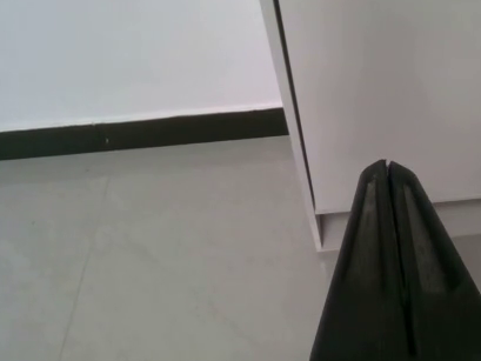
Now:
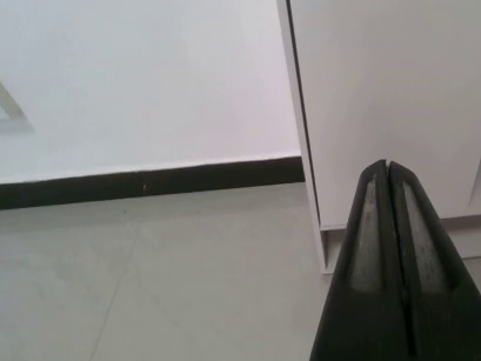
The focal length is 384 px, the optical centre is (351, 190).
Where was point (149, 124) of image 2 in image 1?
[101, 68]
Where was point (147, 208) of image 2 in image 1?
[113, 166]
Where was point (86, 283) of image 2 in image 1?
[48, 258]
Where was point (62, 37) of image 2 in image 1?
out of view
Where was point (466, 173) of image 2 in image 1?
out of view
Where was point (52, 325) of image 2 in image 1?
[12, 307]
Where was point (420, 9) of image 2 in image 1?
out of view
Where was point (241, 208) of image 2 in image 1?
[222, 168]
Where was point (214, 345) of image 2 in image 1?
[196, 333]
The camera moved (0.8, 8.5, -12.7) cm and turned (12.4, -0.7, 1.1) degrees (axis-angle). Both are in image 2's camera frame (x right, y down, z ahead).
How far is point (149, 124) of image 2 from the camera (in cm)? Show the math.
Match in image 1: (101, 68)
Lens distortion: small
With the camera's turn undone = (101, 68) rotated by (-12.4, 0.7, -1.1) degrees = (116, 160)
Shift in y = 160 − 124 = 36 px
Pixels from centre = 160 − 190 = -30 px
Depth = (focal length × move down − pixels from centre × move ahead) / shift = (384 × 8.5 − (-30) × (-12.7)) / 36 = (3264 − 381) / 36 = 2883 / 36 = 80.1 cm
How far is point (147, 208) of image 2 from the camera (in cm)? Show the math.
Match in image 1: (113, 166)
Lens distortion: small
With the camera's turn undone = (113, 166) rotated by (-12.4, 0.7, -1.1) degrees = (117, 254)
Shift in y = 254 − 208 = 46 px
Pixels from centre = 254 − 190 = 64 px
Depth = (focal length × move down − pixels from centre × move ahead) / shift = (384 × 8.5 − 64 × (-12.7)) / 46 = (3264 − (-812.8)) / 46 = 4076.8 / 46 = 88.6 cm
